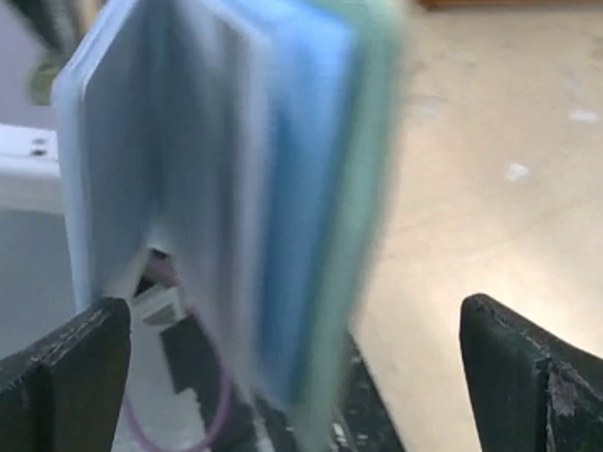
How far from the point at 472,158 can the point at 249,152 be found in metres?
0.464

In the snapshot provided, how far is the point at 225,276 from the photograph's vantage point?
150 mm

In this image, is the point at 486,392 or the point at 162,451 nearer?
the point at 486,392

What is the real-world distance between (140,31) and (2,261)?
699mm

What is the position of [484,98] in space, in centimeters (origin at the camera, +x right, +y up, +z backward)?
(16.2, 11.3, -58.6)

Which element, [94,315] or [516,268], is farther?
[516,268]

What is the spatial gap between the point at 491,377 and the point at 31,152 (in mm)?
429

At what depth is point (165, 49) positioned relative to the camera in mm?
151

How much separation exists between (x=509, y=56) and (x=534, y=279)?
8.57 inches

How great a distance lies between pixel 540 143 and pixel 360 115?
0.471m

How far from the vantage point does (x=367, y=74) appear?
10.9 centimetres

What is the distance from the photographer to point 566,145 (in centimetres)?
53.0

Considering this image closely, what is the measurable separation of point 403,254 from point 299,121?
0.443m

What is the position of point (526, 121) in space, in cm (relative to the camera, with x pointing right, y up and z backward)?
(18.9, 8.7, -55.6)

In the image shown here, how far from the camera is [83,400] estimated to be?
11.6 cm

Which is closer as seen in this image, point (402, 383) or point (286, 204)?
point (286, 204)

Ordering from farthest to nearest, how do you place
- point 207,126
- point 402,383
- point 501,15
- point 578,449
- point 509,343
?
point 501,15 > point 402,383 > point 207,126 > point 509,343 > point 578,449

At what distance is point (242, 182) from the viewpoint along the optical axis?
0.133 meters

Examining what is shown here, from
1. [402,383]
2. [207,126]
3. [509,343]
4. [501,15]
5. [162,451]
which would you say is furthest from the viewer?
[501,15]

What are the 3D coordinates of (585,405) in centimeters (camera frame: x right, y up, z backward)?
(3.7, -2.3, -8.4)

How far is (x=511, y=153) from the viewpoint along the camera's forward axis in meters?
0.549

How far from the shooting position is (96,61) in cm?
12.1

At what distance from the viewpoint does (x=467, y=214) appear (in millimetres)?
541
